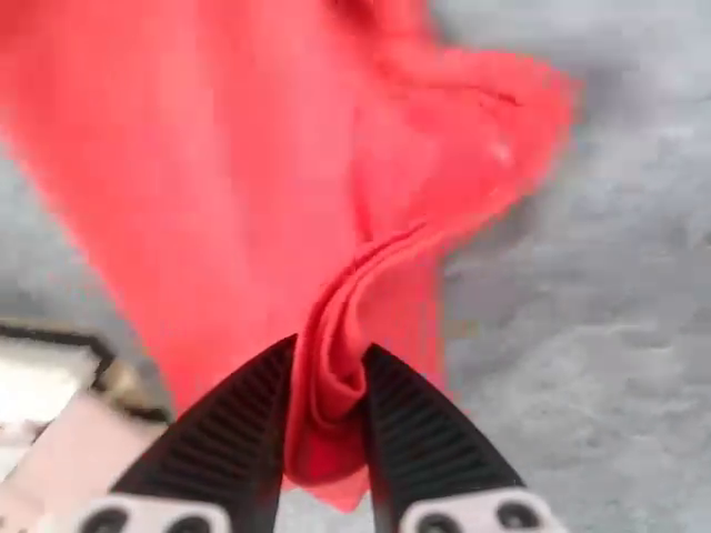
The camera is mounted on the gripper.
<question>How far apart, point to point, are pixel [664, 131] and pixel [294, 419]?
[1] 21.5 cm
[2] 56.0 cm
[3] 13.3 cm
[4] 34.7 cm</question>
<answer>3</answer>
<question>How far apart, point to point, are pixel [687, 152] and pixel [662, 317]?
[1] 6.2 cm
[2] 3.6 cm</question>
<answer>1</answer>
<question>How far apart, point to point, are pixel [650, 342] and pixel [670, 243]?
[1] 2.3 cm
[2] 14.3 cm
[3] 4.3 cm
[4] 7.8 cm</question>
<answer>3</answer>
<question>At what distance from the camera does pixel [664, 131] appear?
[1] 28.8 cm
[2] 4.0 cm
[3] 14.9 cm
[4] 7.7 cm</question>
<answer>3</answer>
